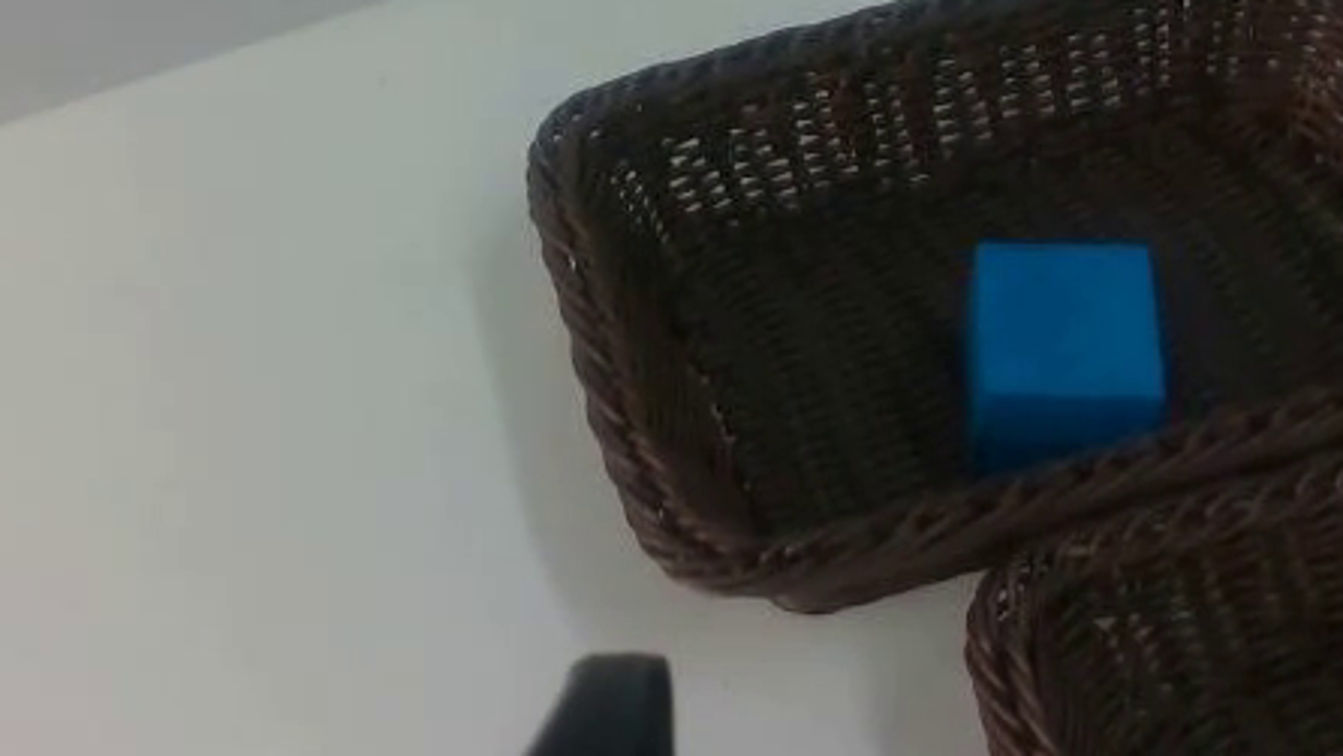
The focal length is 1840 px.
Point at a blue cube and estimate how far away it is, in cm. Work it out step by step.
Position in the image: (1064, 329)
Edges: (971, 358), (1160, 358)
Apparent size = 1160 - 971 = 189 px
Real size ≈ 5.1 cm
Depth = focal length · real size / apparent size = 1840 · 5.1 / 189 = 49.7 cm
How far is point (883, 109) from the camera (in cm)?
60.0
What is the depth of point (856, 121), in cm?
60.0
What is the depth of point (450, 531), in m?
0.56
